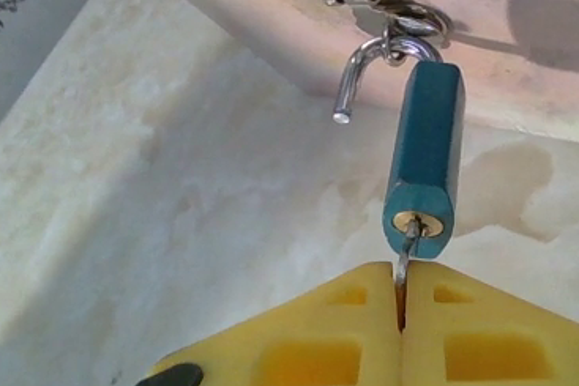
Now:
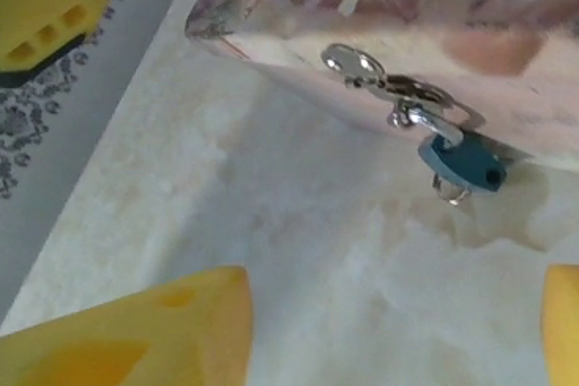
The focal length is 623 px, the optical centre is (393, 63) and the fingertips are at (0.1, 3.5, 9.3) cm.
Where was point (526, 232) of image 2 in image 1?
[522, 218]
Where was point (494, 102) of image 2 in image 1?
[510, 32]
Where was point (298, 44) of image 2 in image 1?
out of view
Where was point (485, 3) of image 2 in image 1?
out of view
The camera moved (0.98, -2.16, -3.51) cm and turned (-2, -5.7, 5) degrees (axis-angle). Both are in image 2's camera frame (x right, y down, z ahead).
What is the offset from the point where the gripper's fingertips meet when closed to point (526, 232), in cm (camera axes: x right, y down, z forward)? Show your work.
Same point in image 1: (522, 218)
Lens distortion: small
Without the rotation = (522, 218) rotated by (2, 5.7, -5) degrees = (599, 184)
Shift in x = 599 − 526 = 73 px
Pixels from centre = 599 − 393 = 206 px
Depth = (focal length × move right − pixels from centre × move ahead) / shift = (623 × 0.98 − 206 × (-3.51)) / 73 = (610.54 − (-723.06)) / 73 = 1333.6 / 73 = 18.3 cm
Right of the camera = (x − centre x) × depth / focal length = (526 − 393) × 18.3 / 623 = 3.9 cm
Down from the camera = (y − centre y) × depth / focal length = (232 − 63) × 18.3 / 623 = 5.0 cm
Offset = (right, down, depth) − fingertips = (3.9, 5.0, 18.3) − (0.1, 3.5, 9.3) = (3.8, 1.5, 9.0) cm
Between the fingers? no
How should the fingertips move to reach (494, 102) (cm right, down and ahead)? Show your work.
Same point in image 1: (510, 32)
Lens distortion: small
Without the rotation = (510, 32) rotated by (2, 5.7, -5) degrees = (572, -4)
Shift in y = -4 − 102 = -106 px
Pixels from centre = -4 − 63 = -67 px
Depth = (focal length × move down − pixels from centre × move ahead) / shift = (623 × (-2.16) − (-67) × (-3.51)) / (-106) = (-1345.68 − 235.17) / (-106) = -1580.85 / (-106) = 14.9 cm
Right of the camera = (x − centre x) × depth / focal length = (494 − 393) × 14.9 / 623 = 2.4 cm
Down from the camera = (y − centre y) × depth / focal length = (102 − 63) × 14.9 / 623 = 0.9 cm
Offset = (right, down, depth) − fingertips = (2.4, 0.9, 14.9) − (0.1, 3.5, 9.3) = (2.3, -2.6, 5.6) cm
Between the fingers? no
